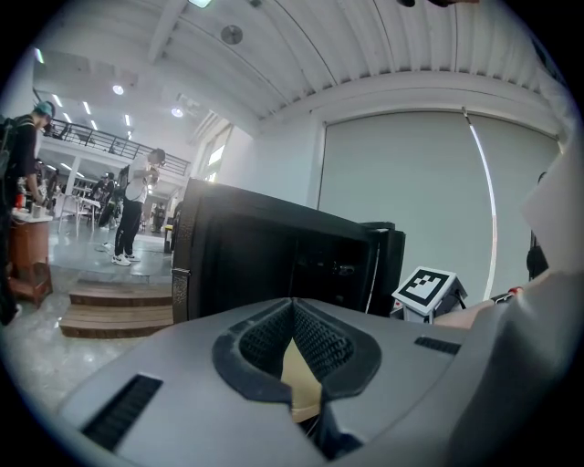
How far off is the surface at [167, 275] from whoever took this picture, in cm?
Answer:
149.7 cm
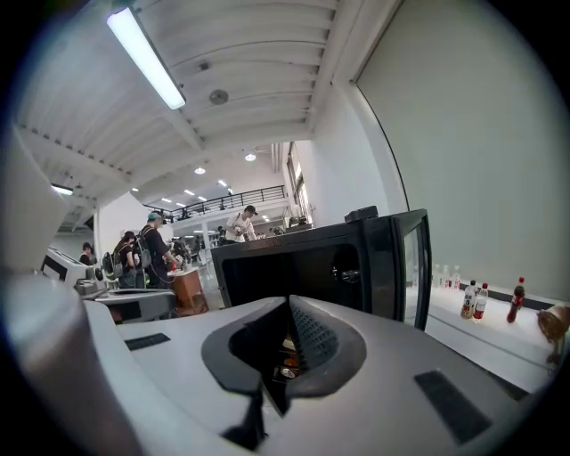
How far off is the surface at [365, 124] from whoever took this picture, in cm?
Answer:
109.1 cm
